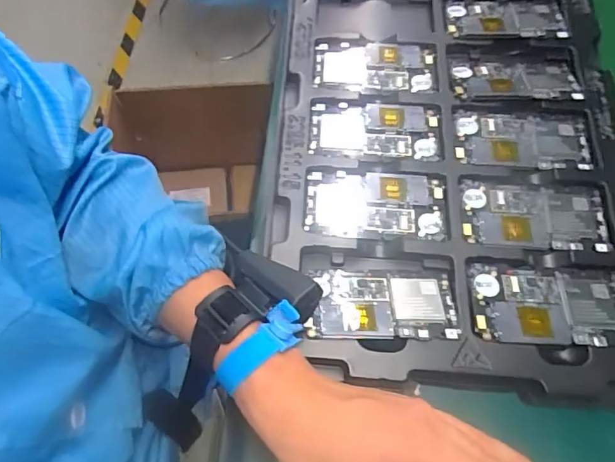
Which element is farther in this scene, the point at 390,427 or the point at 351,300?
the point at 351,300

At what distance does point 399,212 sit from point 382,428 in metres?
0.214

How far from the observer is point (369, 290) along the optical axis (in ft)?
1.392

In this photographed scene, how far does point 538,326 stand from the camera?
1.333ft

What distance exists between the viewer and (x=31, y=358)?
0.887 feet

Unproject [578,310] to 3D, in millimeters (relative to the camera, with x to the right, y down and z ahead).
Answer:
(220, 64, 417)

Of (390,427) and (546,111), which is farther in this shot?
(546,111)

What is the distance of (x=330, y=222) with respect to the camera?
44.9cm

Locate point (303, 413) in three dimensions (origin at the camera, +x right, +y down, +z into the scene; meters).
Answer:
(-0.003, 0.112, 0.306)

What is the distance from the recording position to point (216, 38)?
142.9cm

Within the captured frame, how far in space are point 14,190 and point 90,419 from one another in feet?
0.553

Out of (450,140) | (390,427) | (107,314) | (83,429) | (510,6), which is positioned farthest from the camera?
(510,6)

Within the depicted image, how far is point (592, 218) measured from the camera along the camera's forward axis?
0.459 m

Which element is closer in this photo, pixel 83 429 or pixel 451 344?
pixel 83 429

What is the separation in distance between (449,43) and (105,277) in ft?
1.395

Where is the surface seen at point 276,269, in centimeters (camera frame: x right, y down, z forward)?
(-2.4, 2.9, 37.4)

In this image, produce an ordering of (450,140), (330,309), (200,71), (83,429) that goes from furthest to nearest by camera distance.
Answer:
(200,71), (450,140), (330,309), (83,429)

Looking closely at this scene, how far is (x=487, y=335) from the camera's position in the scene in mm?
403

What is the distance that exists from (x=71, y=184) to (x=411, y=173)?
29.9 centimetres

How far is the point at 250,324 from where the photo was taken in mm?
337

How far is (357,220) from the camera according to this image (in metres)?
0.453

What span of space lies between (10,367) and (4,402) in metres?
0.019

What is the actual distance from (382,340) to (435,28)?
364 mm
